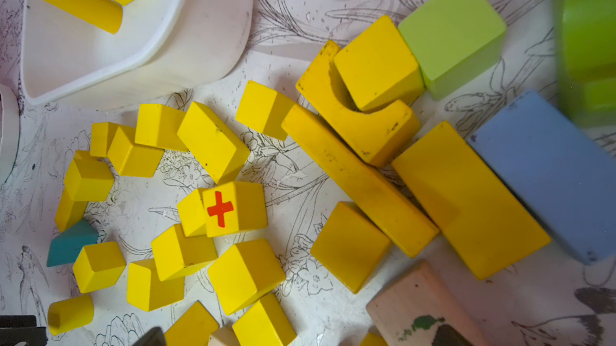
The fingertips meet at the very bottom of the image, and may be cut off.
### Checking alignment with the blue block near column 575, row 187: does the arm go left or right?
right

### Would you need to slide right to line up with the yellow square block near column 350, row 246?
Yes

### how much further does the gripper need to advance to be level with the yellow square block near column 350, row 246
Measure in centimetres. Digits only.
4.1

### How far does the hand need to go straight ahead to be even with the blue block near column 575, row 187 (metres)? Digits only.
0.029

